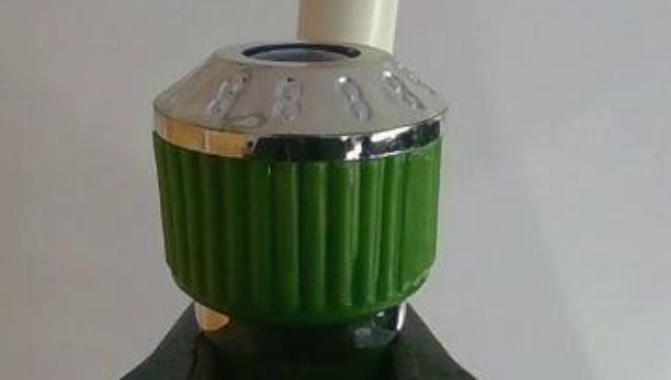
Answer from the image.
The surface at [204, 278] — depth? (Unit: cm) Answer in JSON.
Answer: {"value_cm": 11}
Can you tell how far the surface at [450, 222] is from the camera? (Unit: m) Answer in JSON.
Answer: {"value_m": 0.58}
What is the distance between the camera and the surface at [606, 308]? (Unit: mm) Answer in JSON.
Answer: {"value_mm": 665}
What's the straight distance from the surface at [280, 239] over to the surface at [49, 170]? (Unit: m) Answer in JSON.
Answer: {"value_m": 0.46}
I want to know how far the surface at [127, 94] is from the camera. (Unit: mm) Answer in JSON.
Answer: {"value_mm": 487}
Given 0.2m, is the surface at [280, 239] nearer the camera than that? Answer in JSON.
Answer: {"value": true}
